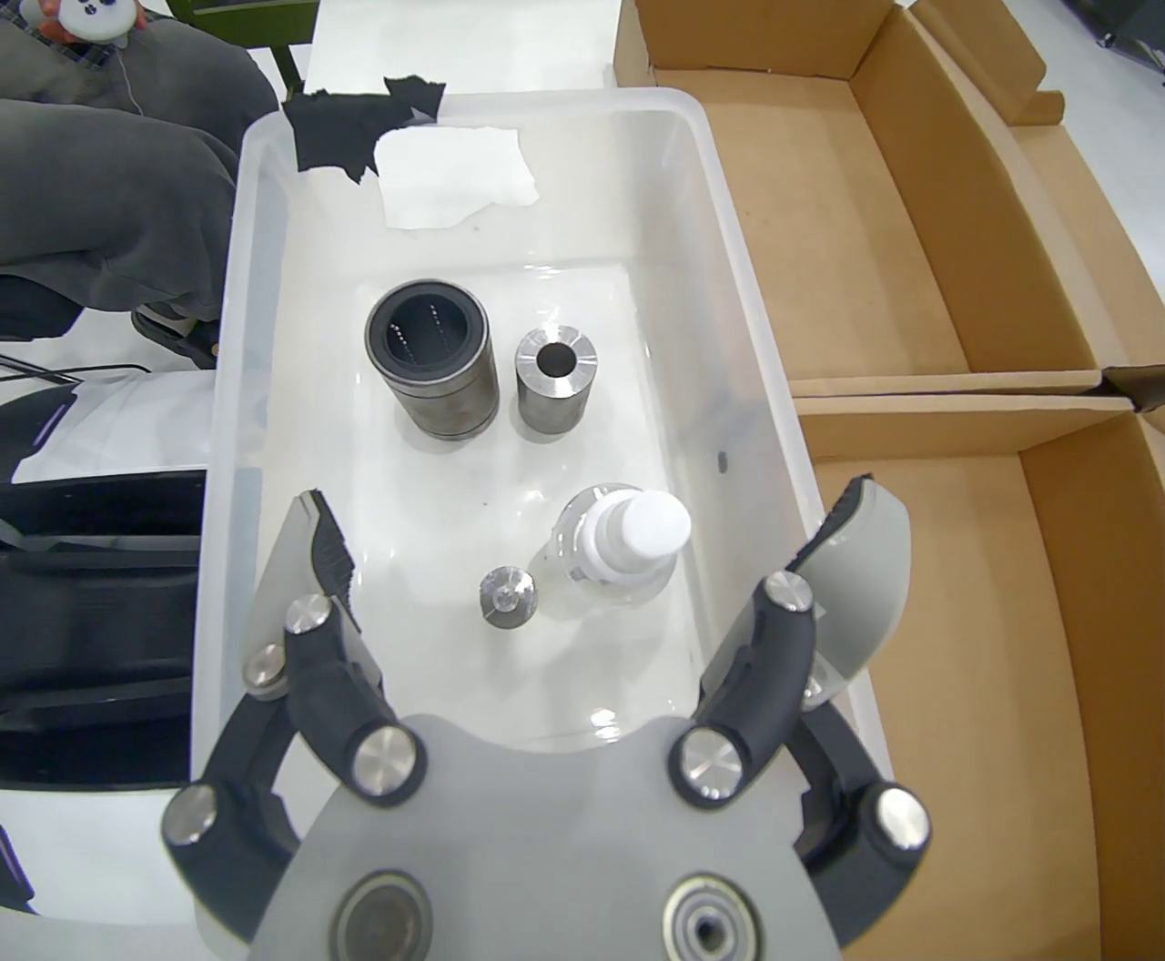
[request] Can the hand, opened 47 mm, get around the small steel pin? (yes/no)
[reply] Yes
[request] Give the depth of the smaller bushing relative to the camera.
[reply] The smaller bushing appears at a camera distance of 201 mm.
[request] I want to know how far the dark bearing is from the camera.
[reply] From the viewpoint of this photo, the dark bearing is 178 mm away.
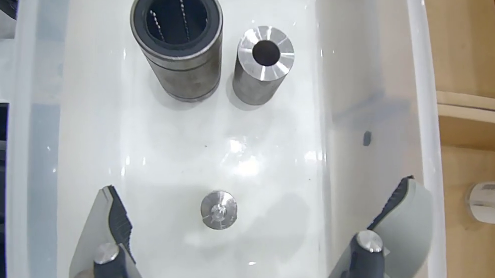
[request] Can the hand, opened 49 mm, get around the small metal plug? (yes/no)
[reply] Yes
[request] Give the depth of the small metal plug relative to the camera.
[reply] The small metal plug appears at a camera distance of 150 mm.
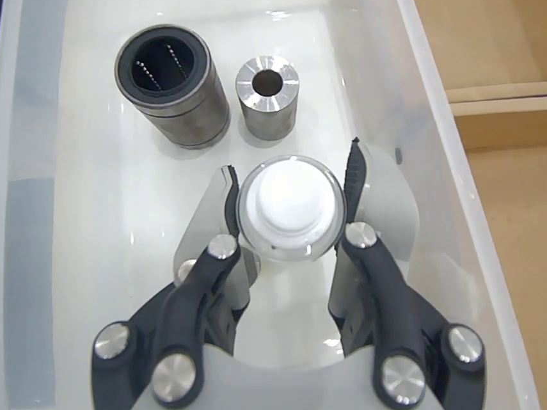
[request] Can the hand, opened 30 mm, get around the linear bearing? (yes/no)
[reply] No
[request] Give the depth of the steel sleeve relative to the camera.
[reply] The steel sleeve appears at a camera distance of 183 mm.
